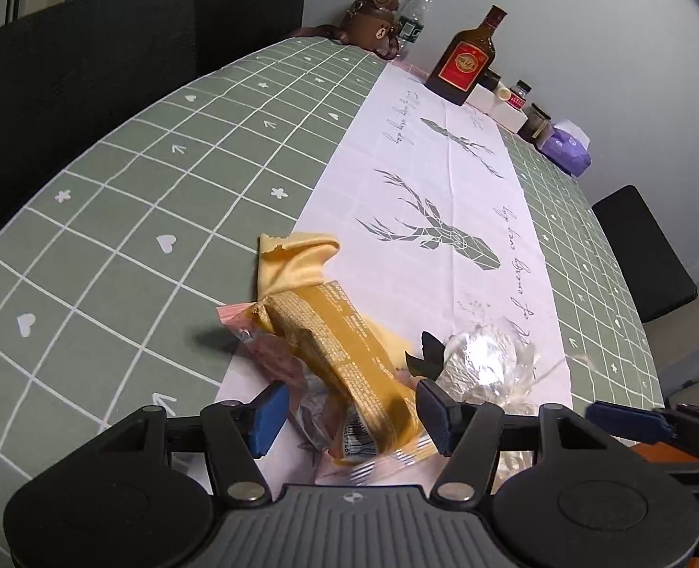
Tell me the distance between the spot at (x=279, y=360) and the yellow snack packet at (x=331, y=346). Use a full sentence. The 3D distance between the spot at (x=279, y=360) and the yellow snack packet at (x=331, y=346) comes to 3.2cm.
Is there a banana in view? No, there isn't.
What's the camera's distance to the spot at pixel (x=124, y=173)? Use a full sentence. The spot at pixel (x=124, y=173) lies at roughly 22.9cm from the camera.
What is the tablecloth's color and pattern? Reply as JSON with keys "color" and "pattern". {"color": "green", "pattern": "white grid lines with small hearts, flowers and arrows"}
What's farther from the viewpoint: the yellow snack packet at (x=331, y=346) or the spot at pixel (x=561, y=42)? Use a full sentence. In this photo, of the yellow snack packet at (x=331, y=346) and the spot at pixel (x=561, y=42), the more distant one is the spot at pixel (x=561, y=42).
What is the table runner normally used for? It is laid along a table to decorate and protect it.
